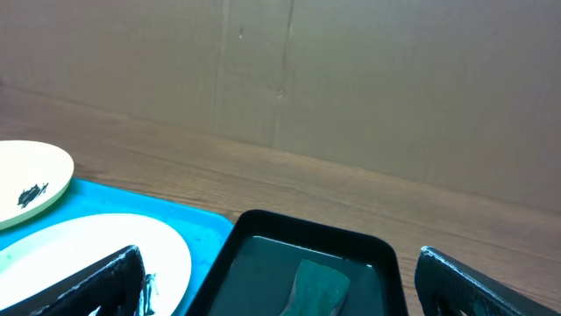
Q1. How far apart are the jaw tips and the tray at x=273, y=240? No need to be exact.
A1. Approx. 282 millimeters

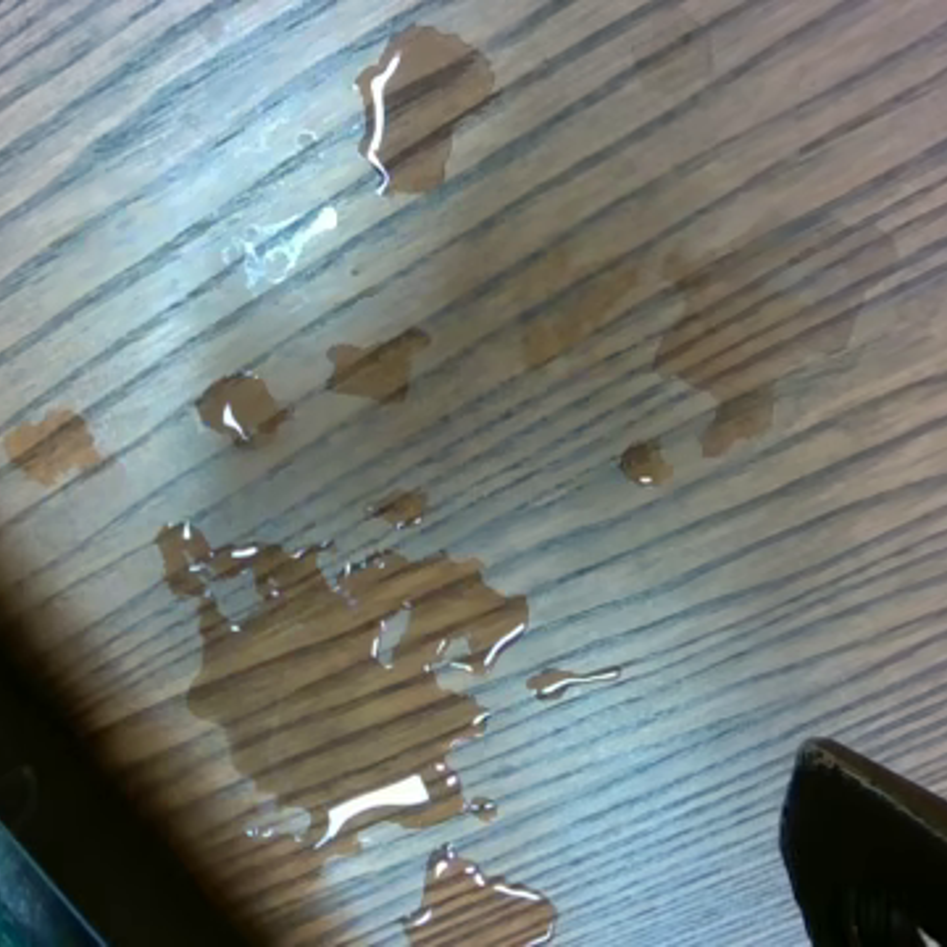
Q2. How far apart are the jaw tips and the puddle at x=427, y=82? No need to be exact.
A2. Approx. 129 millimeters

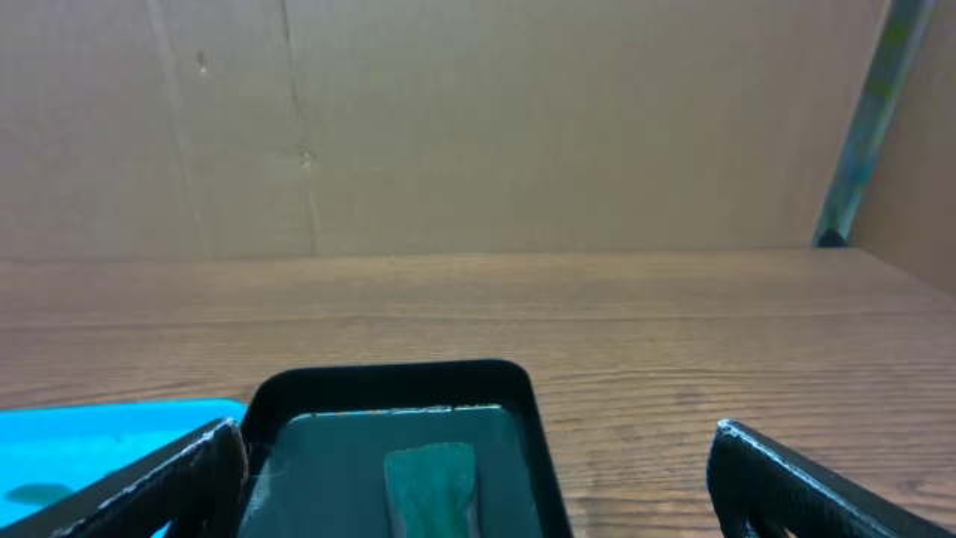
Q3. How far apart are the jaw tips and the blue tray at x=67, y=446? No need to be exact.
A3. Approx. 378 millimeters

